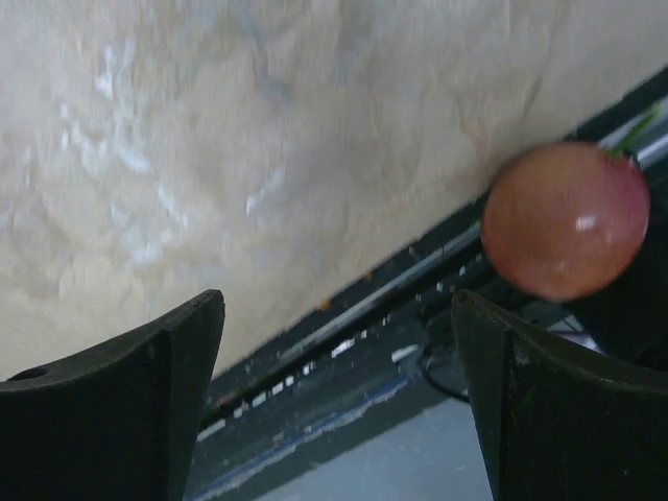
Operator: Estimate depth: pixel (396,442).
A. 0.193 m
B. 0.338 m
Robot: B
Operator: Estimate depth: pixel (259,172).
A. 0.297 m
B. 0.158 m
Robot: B
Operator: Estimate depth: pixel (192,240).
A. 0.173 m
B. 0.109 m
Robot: A
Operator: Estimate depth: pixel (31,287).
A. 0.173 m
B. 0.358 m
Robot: A
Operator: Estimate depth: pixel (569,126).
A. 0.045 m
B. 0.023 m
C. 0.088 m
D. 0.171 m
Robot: D
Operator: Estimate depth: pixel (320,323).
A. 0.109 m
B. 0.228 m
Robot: B
